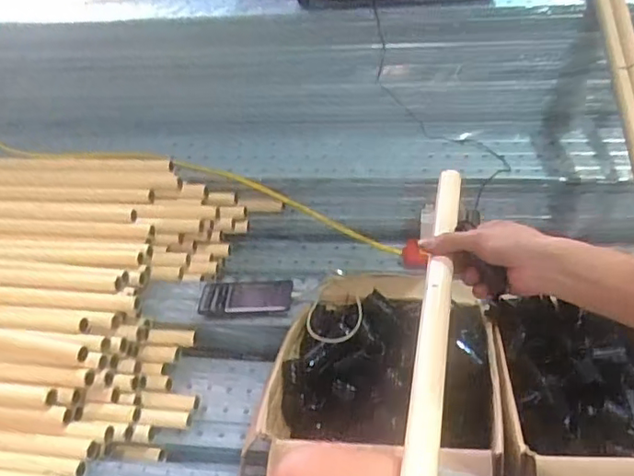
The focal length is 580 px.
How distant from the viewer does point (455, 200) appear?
2.411 ft

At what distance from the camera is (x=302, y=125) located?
1225mm

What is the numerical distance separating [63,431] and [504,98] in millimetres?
968

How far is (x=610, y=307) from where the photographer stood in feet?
1.63

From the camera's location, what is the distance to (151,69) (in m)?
1.19

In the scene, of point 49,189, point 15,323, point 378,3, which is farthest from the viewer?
point 49,189

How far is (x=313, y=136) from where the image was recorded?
3.992 feet

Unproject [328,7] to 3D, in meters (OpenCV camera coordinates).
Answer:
(0.022, -0.422, 1.074)

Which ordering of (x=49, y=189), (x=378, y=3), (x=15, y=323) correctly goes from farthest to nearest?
(x=49, y=189) > (x=378, y=3) > (x=15, y=323)

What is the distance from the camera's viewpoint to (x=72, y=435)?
86.9cm

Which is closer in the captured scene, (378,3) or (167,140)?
(378,3)

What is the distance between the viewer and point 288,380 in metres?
0.85

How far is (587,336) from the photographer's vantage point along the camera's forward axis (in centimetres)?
83.8

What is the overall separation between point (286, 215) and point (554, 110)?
58.6 cm

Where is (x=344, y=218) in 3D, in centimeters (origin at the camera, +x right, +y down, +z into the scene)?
(5.8, -4.0, 119.2)

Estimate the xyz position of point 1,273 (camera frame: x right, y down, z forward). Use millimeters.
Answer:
(-538, 62, 1055)

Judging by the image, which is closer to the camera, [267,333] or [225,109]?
[267,333]

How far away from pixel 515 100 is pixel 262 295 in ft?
2.08

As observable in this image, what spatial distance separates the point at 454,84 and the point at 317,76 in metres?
0.27

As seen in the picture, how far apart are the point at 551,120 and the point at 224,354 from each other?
78.9cm

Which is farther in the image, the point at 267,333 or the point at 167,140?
the point at 167,140

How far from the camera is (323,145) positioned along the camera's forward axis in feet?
3.95

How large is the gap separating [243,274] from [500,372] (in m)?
0.60
